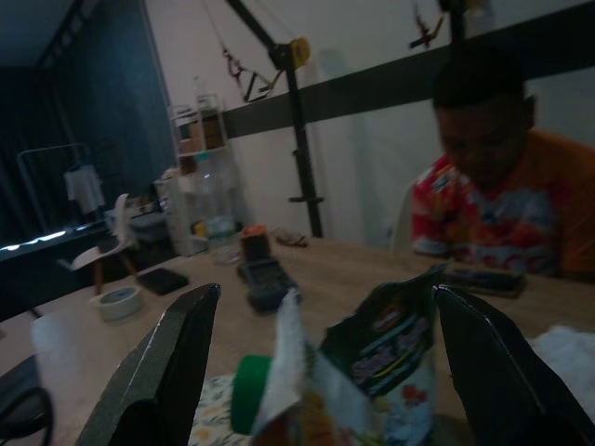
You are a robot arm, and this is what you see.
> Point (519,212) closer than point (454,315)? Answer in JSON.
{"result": false}
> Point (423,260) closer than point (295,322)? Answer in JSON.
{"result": false}
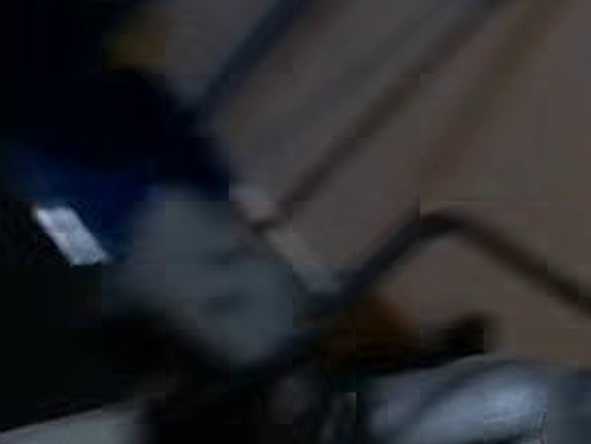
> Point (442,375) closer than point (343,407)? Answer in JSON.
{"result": false}
